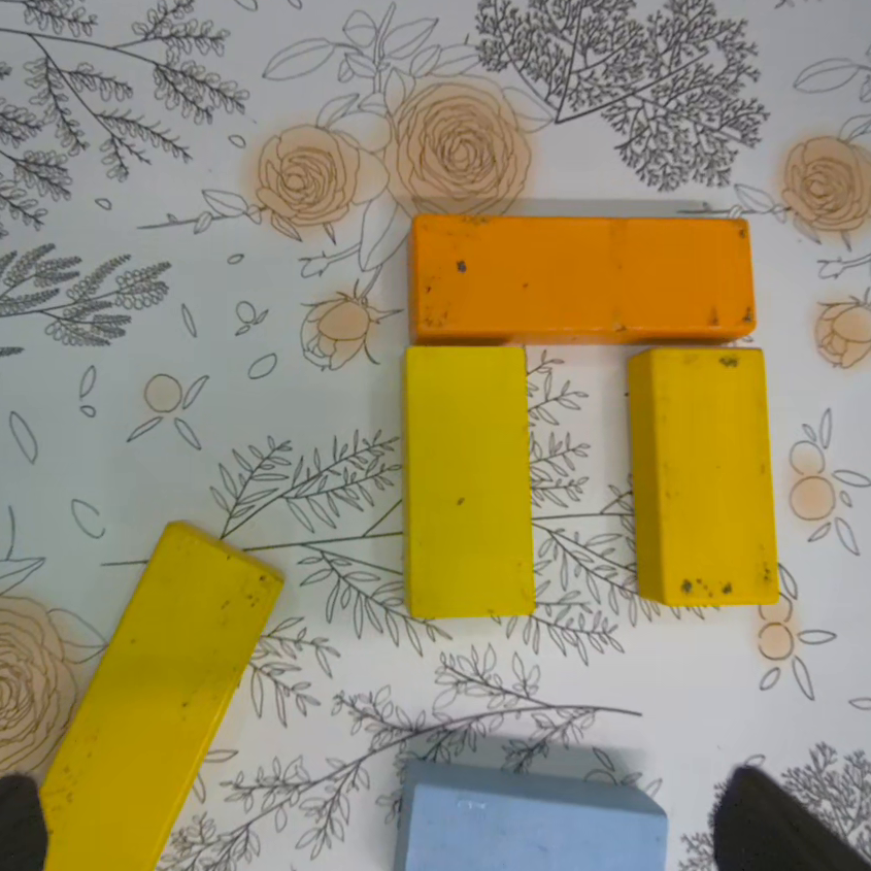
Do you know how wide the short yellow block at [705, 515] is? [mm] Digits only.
32
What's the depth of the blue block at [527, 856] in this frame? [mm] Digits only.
159
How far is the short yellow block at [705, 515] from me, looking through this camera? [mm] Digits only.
170
